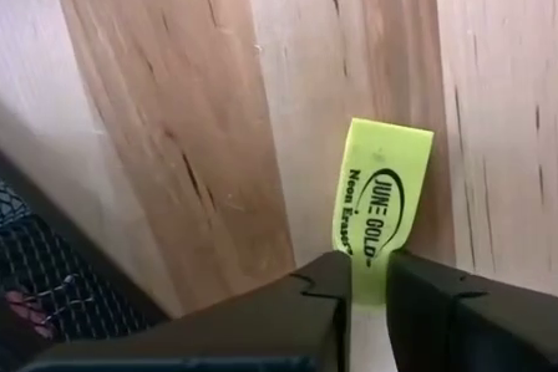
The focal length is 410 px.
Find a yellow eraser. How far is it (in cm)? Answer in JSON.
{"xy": [386, 154], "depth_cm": 9.4}
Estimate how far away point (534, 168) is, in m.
0.101
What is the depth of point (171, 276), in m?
0.105
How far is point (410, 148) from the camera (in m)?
0.094
